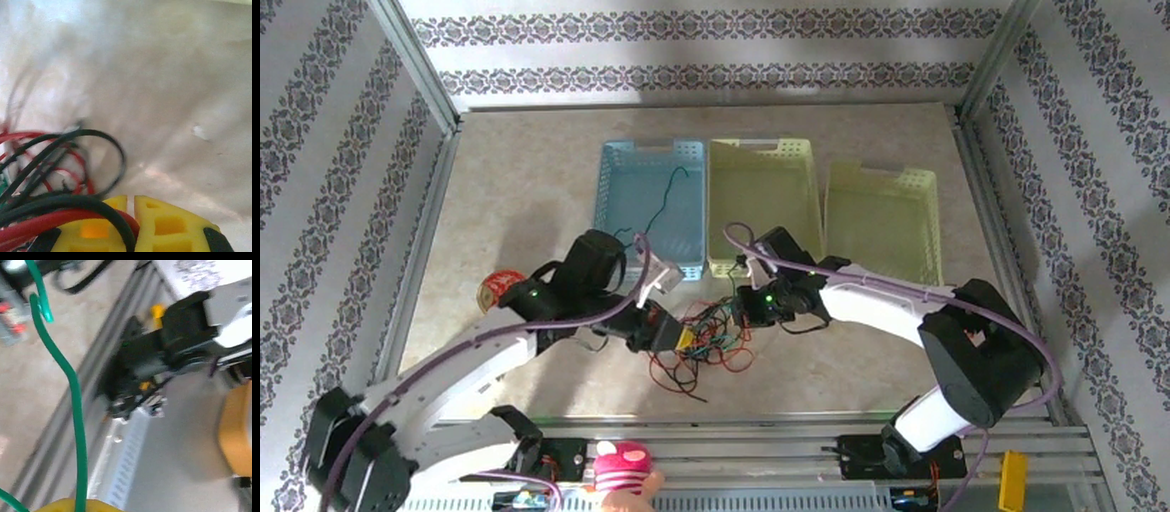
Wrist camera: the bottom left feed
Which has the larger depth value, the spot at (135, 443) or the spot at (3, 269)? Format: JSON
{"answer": "spot at (135, 443)"}
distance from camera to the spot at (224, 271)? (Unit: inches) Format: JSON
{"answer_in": 26}
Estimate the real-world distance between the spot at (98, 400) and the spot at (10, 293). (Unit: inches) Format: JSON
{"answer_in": 10}
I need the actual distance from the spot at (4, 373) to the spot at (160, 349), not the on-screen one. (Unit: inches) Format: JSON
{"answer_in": 8}
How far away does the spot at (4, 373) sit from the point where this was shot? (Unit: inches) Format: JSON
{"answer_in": 11}
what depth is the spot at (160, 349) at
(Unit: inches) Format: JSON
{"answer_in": 16}
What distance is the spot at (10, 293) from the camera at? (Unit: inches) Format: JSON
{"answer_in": 6}
